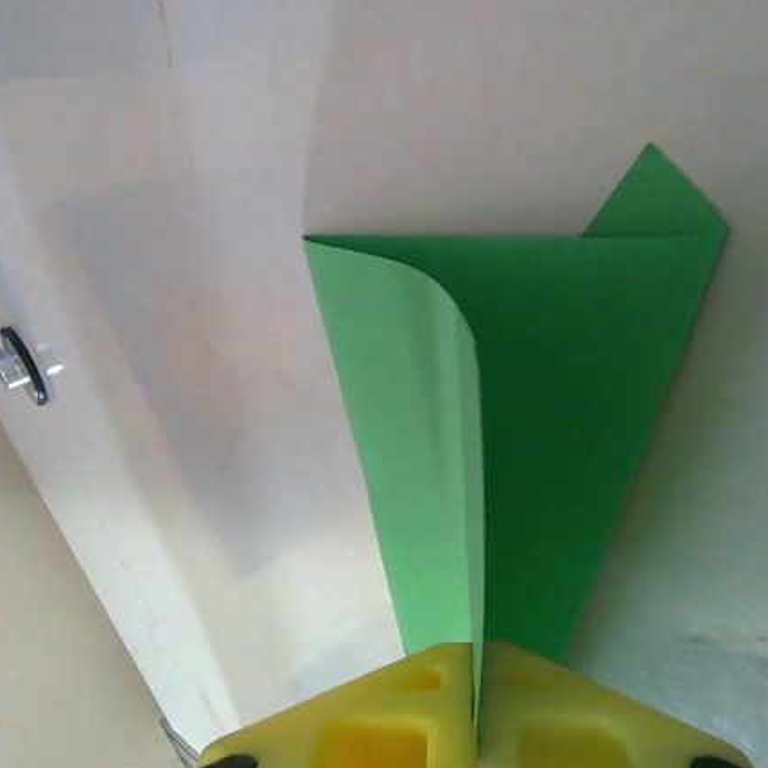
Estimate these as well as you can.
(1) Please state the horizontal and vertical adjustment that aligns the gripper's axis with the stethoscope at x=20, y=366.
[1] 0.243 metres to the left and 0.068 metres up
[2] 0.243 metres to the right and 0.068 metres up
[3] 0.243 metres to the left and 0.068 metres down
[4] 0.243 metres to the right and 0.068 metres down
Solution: [3]
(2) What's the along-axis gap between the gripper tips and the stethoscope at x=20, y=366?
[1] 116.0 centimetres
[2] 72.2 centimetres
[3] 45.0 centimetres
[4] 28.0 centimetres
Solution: [4]
